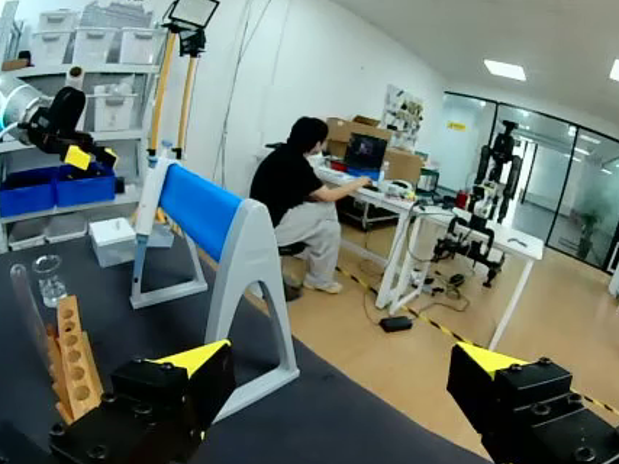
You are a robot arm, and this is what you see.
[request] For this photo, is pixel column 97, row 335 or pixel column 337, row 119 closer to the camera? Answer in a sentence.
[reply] Of pixel column 97, row 335 and pixel column 337, row 119, the camera is closer to pixel column 97, row 335.
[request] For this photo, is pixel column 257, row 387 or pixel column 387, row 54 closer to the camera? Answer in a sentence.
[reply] Of pixel column 257, row 387 and pixel column 387, row 54, the camera is closer to pixel column 257, row 387.
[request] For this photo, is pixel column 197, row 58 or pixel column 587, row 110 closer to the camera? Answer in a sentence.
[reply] Of pixel column 197, row 58 and pixel column 587, row 110, the camera is closer to pixel column 197, row 58.
